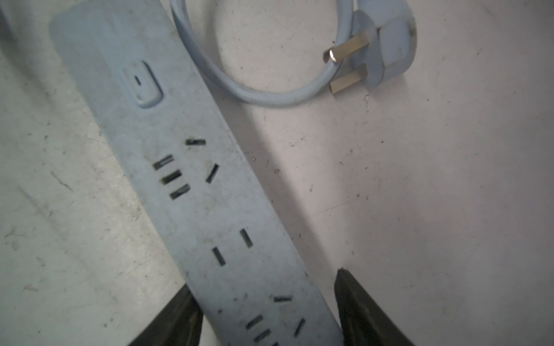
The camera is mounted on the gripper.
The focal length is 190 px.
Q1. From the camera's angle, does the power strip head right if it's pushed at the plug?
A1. Yes.

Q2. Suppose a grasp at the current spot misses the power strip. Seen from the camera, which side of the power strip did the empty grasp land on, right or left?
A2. Right.

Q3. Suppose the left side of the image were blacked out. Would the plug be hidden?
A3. No.

